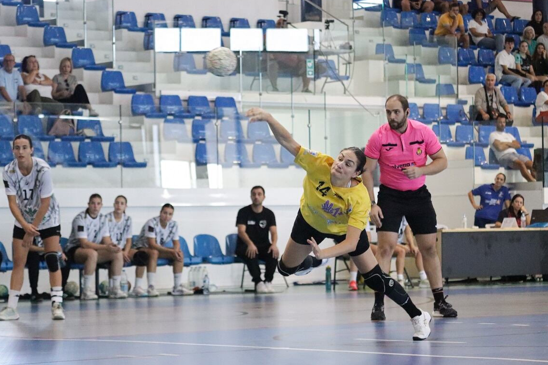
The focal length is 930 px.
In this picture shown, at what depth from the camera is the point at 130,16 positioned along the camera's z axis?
2195 cm

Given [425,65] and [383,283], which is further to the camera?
[425,65]

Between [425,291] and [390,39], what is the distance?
9.36 m

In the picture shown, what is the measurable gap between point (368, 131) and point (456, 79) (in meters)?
5.37

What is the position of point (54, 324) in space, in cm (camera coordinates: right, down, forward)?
(-218, 141, 922)

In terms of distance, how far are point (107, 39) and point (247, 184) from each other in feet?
20.1

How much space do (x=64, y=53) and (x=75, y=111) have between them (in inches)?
217

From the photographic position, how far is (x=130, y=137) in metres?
15.6

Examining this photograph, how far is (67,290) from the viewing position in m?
14.1

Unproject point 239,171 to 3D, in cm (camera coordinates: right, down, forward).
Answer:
(-61, -19, 1672)

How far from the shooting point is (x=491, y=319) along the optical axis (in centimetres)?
876

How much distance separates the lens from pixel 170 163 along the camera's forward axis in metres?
16.1

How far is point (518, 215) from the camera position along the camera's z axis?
17.0 meters

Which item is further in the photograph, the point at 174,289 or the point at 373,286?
the point at 174,289

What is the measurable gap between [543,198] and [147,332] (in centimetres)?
1252

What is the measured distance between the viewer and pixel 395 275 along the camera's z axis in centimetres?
1735

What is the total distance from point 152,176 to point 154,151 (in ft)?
1.39

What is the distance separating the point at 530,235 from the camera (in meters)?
16.3

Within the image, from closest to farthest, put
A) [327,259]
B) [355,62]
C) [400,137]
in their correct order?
[327,259] → [400,137] → [355,62]

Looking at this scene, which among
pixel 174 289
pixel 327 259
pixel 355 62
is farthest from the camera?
pixel 355 62

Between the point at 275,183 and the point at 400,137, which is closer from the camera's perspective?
the point at 400,137

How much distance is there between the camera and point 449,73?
22496 mm

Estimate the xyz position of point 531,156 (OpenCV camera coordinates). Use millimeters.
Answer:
(5322, -540, 19228)
